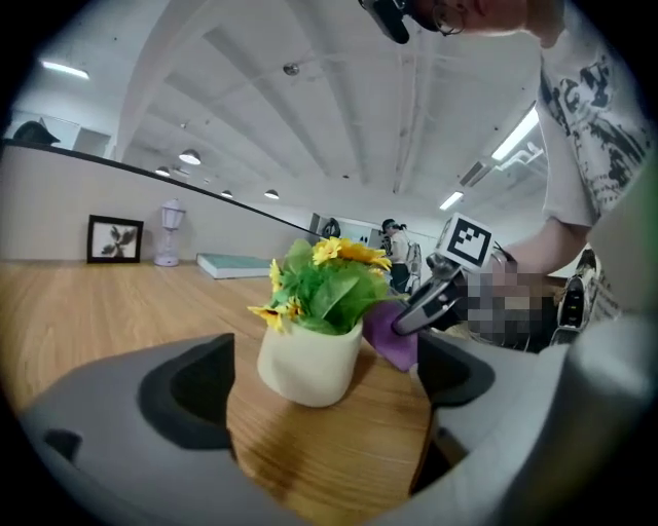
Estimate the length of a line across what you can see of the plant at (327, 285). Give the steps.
Real size ≈ 12.2 cm
Endpoints: (271, 282), (388, 289)
Size in pixels = √((388 - 271)² + (289 - 282)²) = 117 px
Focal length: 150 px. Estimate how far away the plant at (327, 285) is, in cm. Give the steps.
Depth = focal length · real size / size in pixels = 150 · 12.2 / 117 = 15.6 cm
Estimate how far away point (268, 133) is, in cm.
317.9
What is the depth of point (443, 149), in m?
2.318
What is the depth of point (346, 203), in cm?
555.8
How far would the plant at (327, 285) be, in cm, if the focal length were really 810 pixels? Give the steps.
Depth = focal length · real size / size in pixels = 810 · 12.2 / 117 = 84.5 cm
